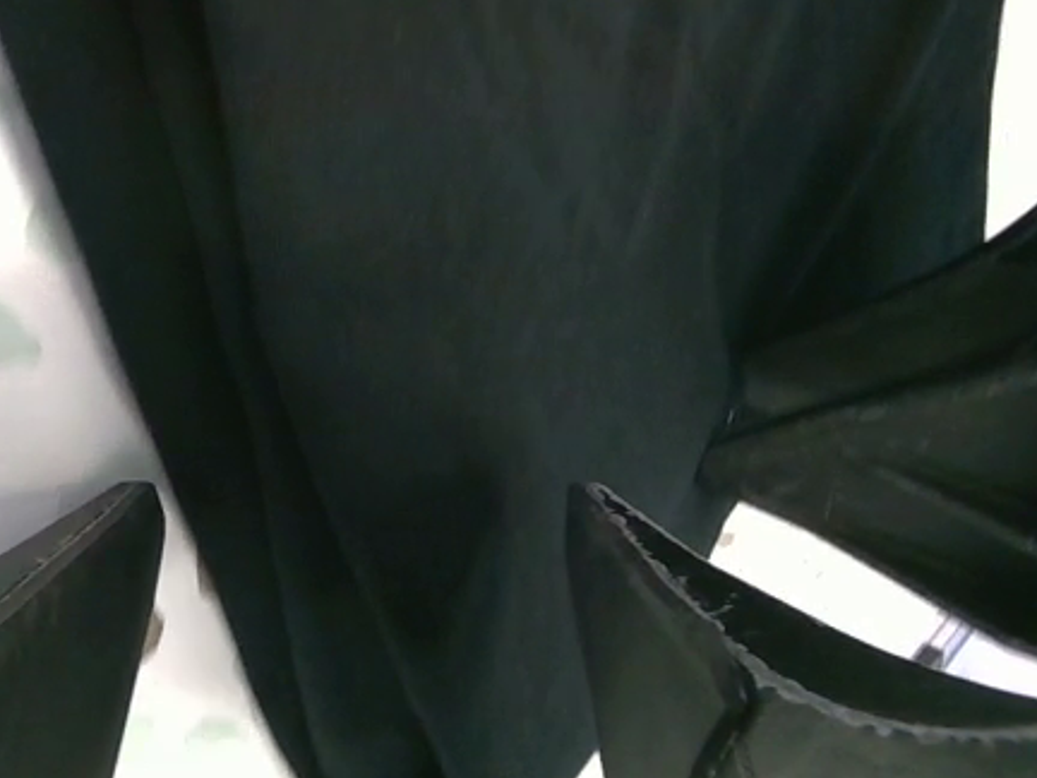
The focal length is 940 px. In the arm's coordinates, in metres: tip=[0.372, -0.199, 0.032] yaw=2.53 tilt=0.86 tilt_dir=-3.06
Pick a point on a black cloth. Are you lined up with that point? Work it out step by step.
Black cloth: at (471, 97)
Where the gripper would land if lowered straight down: (328, 484)
Error right in the image: about 0.028 m
Error up in the image: about 0.060 m
Image right, in the arm's axes = (cos(yaw), sin(yaw)) = (cos(2.53), sin(2.53)) = (-0.819, 0.574)
Image up, in the arm's axes = (-sin(yaw), cos(yaw)) = (-0.574, -0.819)
Move = error right * image right + error up * image up = 0.028 * (-0.819, 0.574) + 0.060 * (-0.574, -0.819) = (-0.057, -0.033) m
Goal = tip + move = (0.372, -0.199) + (-0.057, -0.033) = (0.315, -0.232) m
Length of the move = sqrt((-0.057)^2 + (-0.033)^2) = 0.066 m
Lined up (within 0.02 m)? 0.066 >= 0.02, so no
